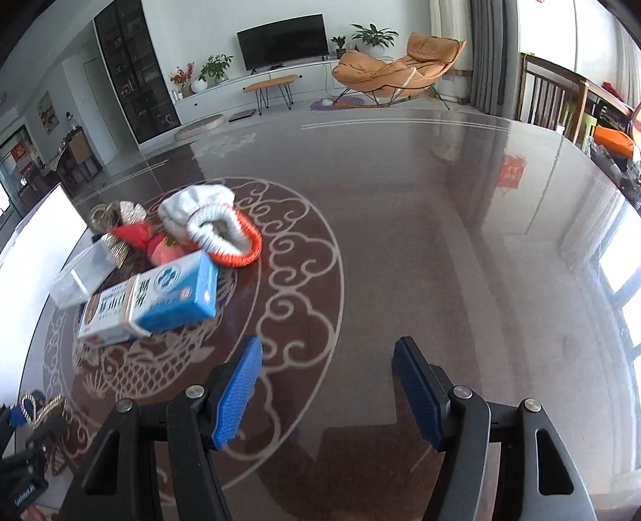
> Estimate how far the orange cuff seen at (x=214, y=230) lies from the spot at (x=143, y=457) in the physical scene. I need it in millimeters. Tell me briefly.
140mm or so.
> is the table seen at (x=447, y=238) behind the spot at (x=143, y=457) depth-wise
Yes.
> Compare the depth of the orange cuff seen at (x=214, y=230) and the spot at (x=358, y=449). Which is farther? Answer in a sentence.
The orange cuff seen at (x=214, y=230) is the farther one.
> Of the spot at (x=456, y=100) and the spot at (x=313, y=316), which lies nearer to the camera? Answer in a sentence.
The spot at (x=313, y=316) is in front.
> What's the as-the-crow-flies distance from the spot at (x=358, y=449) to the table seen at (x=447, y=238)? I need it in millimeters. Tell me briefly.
approx 145mm
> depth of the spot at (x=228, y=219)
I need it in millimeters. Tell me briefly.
161mm or so.
